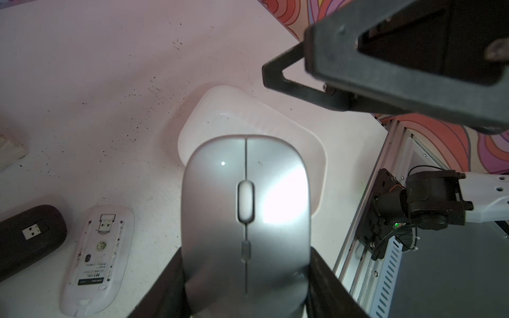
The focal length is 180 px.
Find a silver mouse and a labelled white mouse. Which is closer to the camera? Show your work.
Silver mouse: at (246, 212), depth ~ 7.4 cm
Labelled white mouse: at (99, 261), depth ~ 21.2 cm
Compare the depths: 7.4 < 21.2
Closer to the camera: silver mouse
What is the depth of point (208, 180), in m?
0.07
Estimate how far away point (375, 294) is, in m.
0.34
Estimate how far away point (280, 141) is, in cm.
8.1
